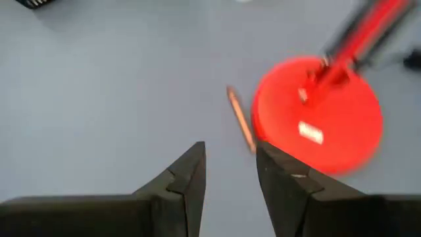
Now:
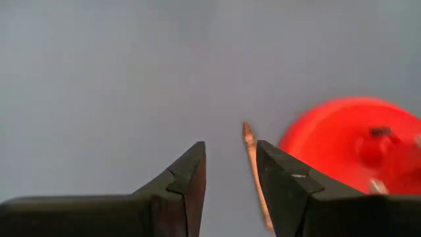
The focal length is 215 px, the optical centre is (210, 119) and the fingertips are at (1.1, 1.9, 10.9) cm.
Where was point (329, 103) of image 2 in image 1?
[283, 64]
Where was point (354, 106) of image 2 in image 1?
[298, 63]
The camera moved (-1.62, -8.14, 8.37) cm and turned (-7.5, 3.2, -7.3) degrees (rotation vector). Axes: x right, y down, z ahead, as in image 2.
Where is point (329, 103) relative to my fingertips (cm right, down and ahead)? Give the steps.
Match in image 1: (283, 64)
Lens distortion: small
Without the rotation = (283, 64) rotated by (7.5, -3.2, 7.3) degrees = (281, 44)
Shift in y = 44 − 103 = -59 px
Pixels from centre = 44 − 119 = -75 px
Depth = (focal length × move down − pixels from centre × move ahead) / shift = (215 × (-8.14) − (-75) × 8.37) / (-59) = (-1750.1 − (-627.75)) / (-59) = -1122.35 / (-59) = 19.0 cm
Right of the camera = (x − centre x) × depth / focal length = (329 − 210) × 19.0 / 215 = 10.5 cm
Down from the camera = (y − centre y) × depth / focal length = (103 − 119) × 19.0 / 215 = -1.4 cm
Offset = (right, down, depth) − fingertips = (10.5, -1.4, 19.0) − (1.1, 1.9, 10.9) = (9.4, -3.3, 8.1) cm
Between the fingers? no
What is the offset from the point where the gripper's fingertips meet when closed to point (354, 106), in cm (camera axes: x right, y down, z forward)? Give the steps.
Match in image 1: (298, 63)
Lens distortion: small
Without the rotation = (298, 63) rotated by (7.5, -3.2, 7.3) degrees = (296, 45)
Shift in y = 45 − 106 = -61 px
Pixels from centre = 45 − 119 = -74 px
Depth = (focal length × move down − pixels from centre × move ahead) / shift = (215 × (-8.14) − (-74) × 8.37) / (-61) = (-1750.1 − (-619.38)) / (-61) = -1130.72 / (-61) = 18.5 cm
Right of the camera = (x − centre x) × depth / focal length = (354 − 210) × 18.5 / 215 = 12.4 cm
Down from the camera = (y − centre y) × depth / focal length = (106 − 119) × 18.5 / 215 = -1.1 cm
Offset = (right, down, depth) − fingertips = (12.4, -1.1, 18.5) − (1.1, 1.9, 10.9) = (11.3, -3.0, 7.6) cm
Between the fingers? no
